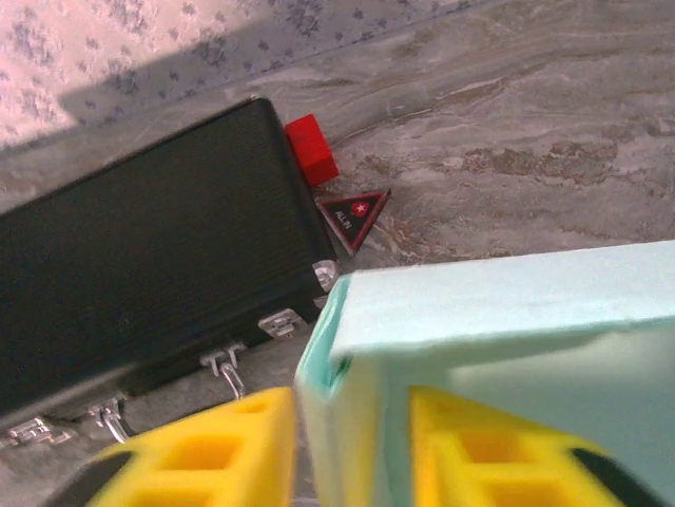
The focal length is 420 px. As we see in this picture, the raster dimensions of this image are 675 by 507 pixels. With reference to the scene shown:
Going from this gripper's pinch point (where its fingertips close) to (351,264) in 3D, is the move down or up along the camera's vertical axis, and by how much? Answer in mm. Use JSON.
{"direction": "up", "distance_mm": 26}

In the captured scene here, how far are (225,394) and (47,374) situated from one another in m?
0.122

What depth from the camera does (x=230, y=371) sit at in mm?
296

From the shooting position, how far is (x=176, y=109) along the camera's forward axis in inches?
19.45

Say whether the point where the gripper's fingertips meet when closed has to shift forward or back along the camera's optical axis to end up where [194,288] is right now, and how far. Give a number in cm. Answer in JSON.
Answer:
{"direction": "forward", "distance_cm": 19.6}

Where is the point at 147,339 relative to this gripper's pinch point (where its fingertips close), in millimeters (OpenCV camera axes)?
(-135, 23, 188)

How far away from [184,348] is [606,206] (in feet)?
1.073

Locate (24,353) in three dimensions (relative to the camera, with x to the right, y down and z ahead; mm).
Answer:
(-232, 72, 299)

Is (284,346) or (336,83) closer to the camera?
(284,346)

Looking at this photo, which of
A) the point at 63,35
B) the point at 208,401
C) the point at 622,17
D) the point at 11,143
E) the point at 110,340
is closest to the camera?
the point at 110,340

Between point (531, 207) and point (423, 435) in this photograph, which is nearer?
point (423, 435)

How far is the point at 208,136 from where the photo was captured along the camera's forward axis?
357 millimetres

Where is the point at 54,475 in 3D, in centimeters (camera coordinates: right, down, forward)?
(-22.5, 17.3, 32.0)

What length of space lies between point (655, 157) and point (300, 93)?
0.337m

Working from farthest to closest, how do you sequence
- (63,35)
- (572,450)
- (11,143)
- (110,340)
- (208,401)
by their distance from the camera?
(11,143) > (63,35) > (208,401) > (110,340) > (572,450)

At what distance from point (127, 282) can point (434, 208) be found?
248 millimetres

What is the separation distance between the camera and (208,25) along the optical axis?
0.454 m

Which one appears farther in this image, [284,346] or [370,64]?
[370,64]

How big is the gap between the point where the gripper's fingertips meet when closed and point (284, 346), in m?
0.238

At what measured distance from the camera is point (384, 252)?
0.340 metres

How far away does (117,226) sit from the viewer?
1.096 feet

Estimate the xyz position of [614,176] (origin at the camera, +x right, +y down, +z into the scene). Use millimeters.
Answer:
(215, -61, 323)

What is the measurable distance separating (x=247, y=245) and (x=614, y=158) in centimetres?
29.7

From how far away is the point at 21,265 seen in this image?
1.113 ft

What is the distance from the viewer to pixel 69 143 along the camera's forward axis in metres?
0.511

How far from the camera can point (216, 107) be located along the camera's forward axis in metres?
0.479

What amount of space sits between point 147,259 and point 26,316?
0.342 ft
